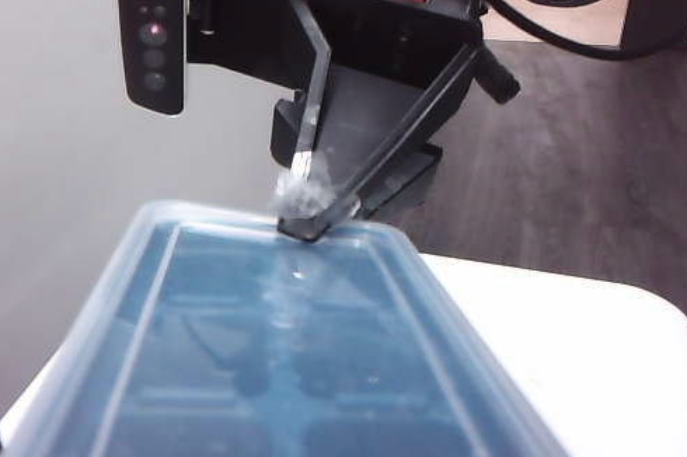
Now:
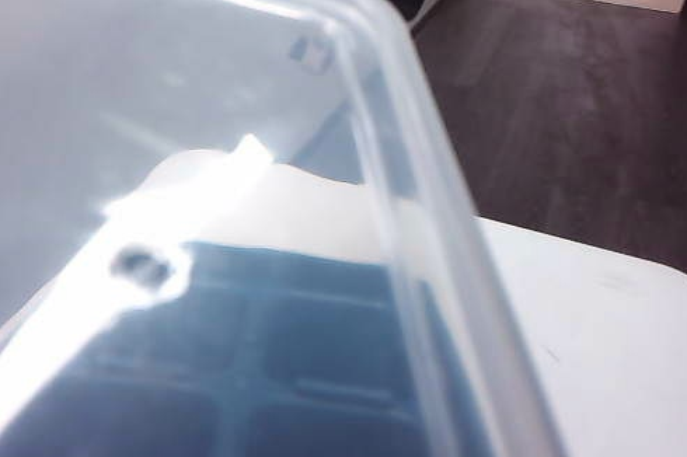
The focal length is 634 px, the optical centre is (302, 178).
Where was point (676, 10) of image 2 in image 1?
[616, 43]
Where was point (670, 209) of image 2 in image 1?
[637, 232]
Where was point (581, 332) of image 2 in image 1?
[565, 359]
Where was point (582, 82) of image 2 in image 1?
[537, 119]
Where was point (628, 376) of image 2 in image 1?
[614, 395]
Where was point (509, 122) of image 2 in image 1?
[473, 164]
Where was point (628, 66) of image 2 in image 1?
[578, 100]
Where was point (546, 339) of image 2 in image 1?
[533, 369]
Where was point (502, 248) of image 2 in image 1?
[482, 287]
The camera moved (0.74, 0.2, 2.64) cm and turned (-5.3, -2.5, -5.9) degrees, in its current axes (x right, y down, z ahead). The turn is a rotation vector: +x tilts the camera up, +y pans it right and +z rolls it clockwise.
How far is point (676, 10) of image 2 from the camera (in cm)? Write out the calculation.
Match in image 1: (616, 43)
Lens distortion: small
Without the rotation = (616, 43) rotated by (5.3, 2.5, 5.9) degrees = (675, 13)
Shift in y = 13 - 10 = 3 px, too small to triangulate
Estimated depth ~ 284.2 cm
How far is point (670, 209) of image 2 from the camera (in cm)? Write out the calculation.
Match in image 1: (637, 232)
Lens distortion: small
Without the rotation = (637, 232) rotated by (5.3, 2.5, 5.9) degrees = (666, 210)
Shift in x = 666 - 670 = -4 px, too small to triangulate
Estimated depth ~ 166.4 cm
